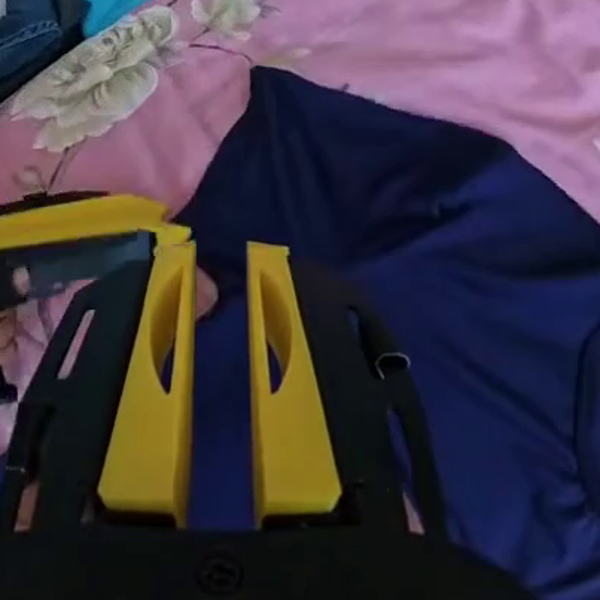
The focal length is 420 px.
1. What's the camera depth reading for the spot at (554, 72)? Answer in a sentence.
It's 251mm away.
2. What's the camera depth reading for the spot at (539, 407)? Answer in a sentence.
It's 223mm away.
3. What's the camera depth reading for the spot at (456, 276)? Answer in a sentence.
It's 240mm away.
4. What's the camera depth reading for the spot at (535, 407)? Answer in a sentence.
It's 223mm away.
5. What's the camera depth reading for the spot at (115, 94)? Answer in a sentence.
It's 313mm away.
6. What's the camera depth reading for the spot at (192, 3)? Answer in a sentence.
It's 329mm away.
